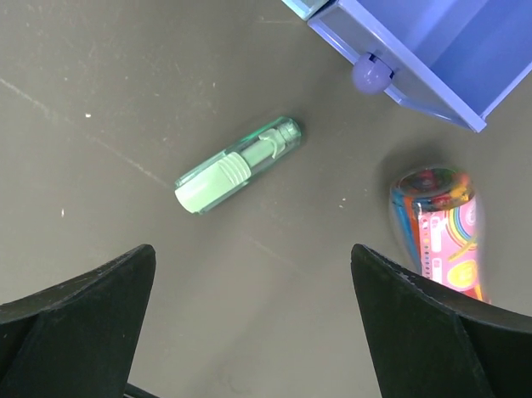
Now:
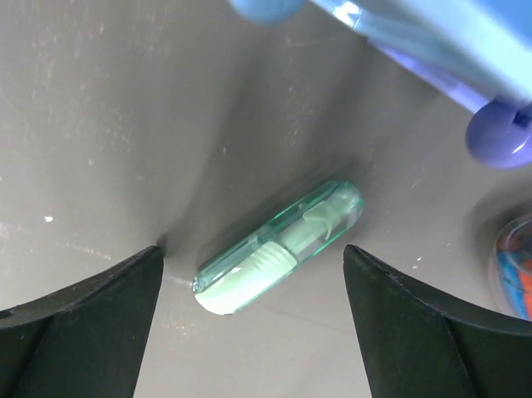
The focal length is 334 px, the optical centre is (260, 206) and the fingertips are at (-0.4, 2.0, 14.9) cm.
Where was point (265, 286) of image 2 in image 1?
[227, 190]
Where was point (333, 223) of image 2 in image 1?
[279, 145]
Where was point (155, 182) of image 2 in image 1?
[165, 99]
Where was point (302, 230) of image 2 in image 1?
[257, 146]
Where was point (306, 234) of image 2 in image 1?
[259, 150]
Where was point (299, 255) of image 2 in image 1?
[253, 168]
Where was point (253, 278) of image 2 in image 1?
[219, 180]
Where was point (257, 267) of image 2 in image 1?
[222, 171]
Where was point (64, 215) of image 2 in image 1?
[99, 114]
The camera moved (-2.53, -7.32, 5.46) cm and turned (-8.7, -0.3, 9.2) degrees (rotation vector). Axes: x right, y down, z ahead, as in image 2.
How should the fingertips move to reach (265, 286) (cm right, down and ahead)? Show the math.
Match in image 1: (227, 190)
Lens distortion: small
Corrected for the turn = (227, 190) rotated by (8.7, 0.3, -9.2) degrees = (222, 144)
Parallax in y = 144 - 286 = -142 px
Pixels from centre = 144 - 206 = -62 px
Depth = (focal length · move down - pixels from centre · move ahead) / parallax = (334 · (-7.32) - (-62) · 5.46) / (-142) = (-2444.88 - (-338.52)) / (-142) = -2106.36 / (-142) = 14.8 cm
Right of the camera = (x - centre x) · depth / focal length = (265 - 260) · 14.8 / 334 = 0.2 cm
Down from the camera = (y - centre y) · depth / focal length = (286 - 206) · 14.8 / 334 = 3.5 cm
From the fingertips = (right, down, depth) - fingertips = (0.2, 3.5, 14.8) - (-0.4, 2.0, 14.9) = (0.6, 1.5, -0.1) cm
Between the fingers? yes
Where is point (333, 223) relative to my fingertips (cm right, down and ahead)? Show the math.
Match in image 1: (279, 145)
Lens distortion: small
Corrected for the turn = (279, 145) rotated by (8.7, 0.3, -9.2) degrees = (267, 88)
Parallax in y = 88 - 223 = -135 px
Pixels from centre = 88 - 206 = -118 px
Depth = (focal length · move down - pixels from centre · move ahead) / parallax = (334 · (-7.32) - (-118) · 5.46) / (-135) = (-2444.88 - (-644.28)) / (-135) = -1800.6 / (-135) = 13.3 cm
Right of the camera = (x - centre x) · depth / focal length = (333 - 260) · 13.3 / 334 = 2.9 cm
Down from the camera = (y - centre y) · depth / focal length = (223 - 206) · 13.3 / 334 = 0.7 cm
From the fingertips = (right, down, depth) - fingertips = (2.9, 0.7, 13.3) - (-0.4, 2.0, 14.9) = (3.3, -1.3, -1.6) cm
Between the fingers? no
